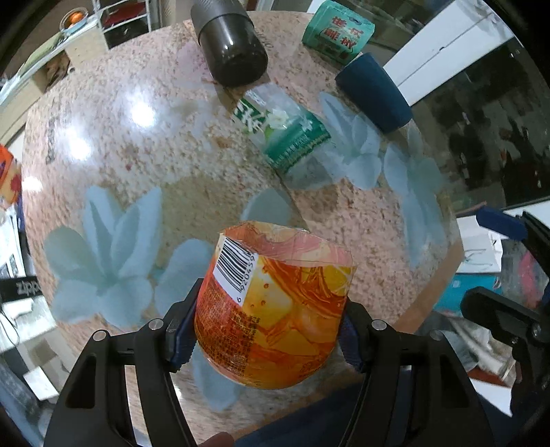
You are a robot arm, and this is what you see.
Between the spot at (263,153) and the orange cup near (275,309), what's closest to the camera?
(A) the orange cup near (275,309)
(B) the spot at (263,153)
A
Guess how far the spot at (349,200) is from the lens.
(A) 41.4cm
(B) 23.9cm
B
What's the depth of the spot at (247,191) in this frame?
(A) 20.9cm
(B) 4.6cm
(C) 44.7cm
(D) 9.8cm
A
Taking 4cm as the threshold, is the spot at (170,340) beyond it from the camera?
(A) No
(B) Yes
B
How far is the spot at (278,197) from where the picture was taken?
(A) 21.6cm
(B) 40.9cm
A
